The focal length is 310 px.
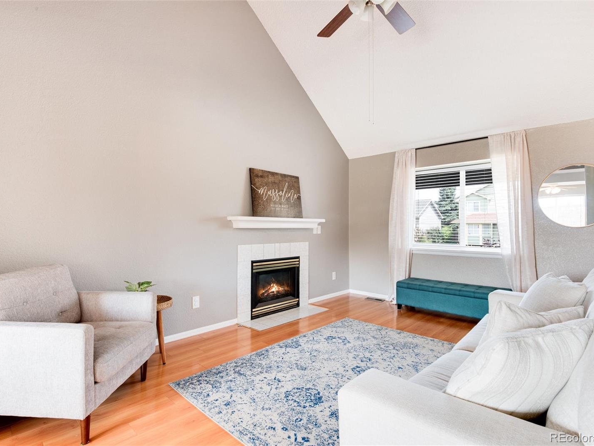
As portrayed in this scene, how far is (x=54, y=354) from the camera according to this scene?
154 cm

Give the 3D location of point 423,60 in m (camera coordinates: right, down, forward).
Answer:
(1.40, -1.81, 3.57)

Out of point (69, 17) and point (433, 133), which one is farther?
point (433, 133)

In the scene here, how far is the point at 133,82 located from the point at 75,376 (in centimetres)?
247

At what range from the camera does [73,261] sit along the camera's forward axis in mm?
2442

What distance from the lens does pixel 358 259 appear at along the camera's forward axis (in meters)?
5.39

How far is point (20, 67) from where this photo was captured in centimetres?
220

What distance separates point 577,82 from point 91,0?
4626 millimetres

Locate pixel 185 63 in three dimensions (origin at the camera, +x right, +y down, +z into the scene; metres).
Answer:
(-1.17, -1.66, 3.22)

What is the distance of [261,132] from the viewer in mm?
4007

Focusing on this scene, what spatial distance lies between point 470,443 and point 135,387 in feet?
7.23

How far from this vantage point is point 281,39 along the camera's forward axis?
4.11 m

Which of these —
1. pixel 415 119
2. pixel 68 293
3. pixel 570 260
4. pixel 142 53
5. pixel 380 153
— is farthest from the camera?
pixel 380 153

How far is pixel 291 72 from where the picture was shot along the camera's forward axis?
4.45m

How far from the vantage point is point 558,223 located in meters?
3.68

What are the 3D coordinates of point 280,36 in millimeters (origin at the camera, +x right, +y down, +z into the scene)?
(-221, -2427, 4069)

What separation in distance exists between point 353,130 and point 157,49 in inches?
116

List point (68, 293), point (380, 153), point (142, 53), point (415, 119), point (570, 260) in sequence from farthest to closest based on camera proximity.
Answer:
point (380, 153), point (415, 119), point (570, 260), point (142, 53), point (68, 293)

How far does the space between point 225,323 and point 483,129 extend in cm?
398

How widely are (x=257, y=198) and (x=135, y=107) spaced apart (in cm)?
163

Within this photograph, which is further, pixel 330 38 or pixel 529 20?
pixel 330 38

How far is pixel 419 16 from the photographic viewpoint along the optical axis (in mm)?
3162

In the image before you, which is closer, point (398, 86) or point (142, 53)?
point (142, 53)
